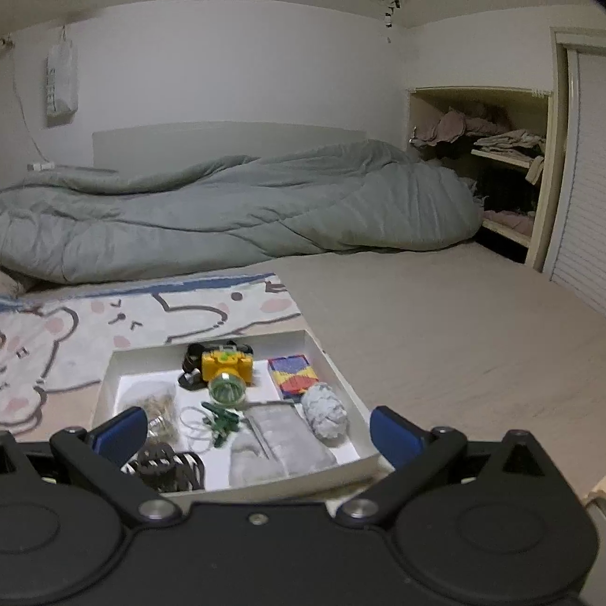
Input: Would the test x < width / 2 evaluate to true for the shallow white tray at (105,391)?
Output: yes
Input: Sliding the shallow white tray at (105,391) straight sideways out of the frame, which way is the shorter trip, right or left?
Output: left
